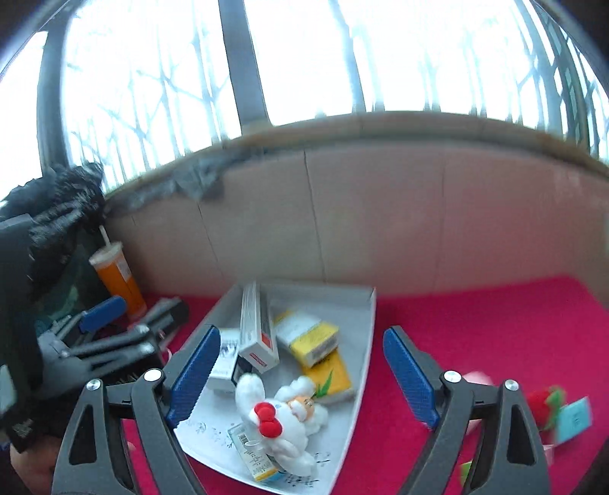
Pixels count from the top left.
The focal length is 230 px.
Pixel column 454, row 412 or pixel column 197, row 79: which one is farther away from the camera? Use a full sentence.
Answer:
Between pixel column 454, row 412 and pixel column 197, row 79, the object deeper in the scene is pixel column 197, row 79.
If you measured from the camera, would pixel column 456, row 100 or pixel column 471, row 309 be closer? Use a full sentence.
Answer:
Comparing pixel column 456, row 100 with pixel column 471, row 309, the nearer to the camera is pixel column 471, row 309.
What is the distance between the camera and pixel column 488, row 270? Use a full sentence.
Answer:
Seen from the camera, pixel column 488, row 270 lies at a depth of 329 mm.
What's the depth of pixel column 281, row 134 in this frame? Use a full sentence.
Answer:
Measured from the camera, pixel column 281, row 134 is 321 mm away.
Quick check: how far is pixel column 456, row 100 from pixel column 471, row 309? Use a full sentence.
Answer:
The estimated distance from pixel column 471, row 309 to pixel column 456, row 100 is 478 mm.
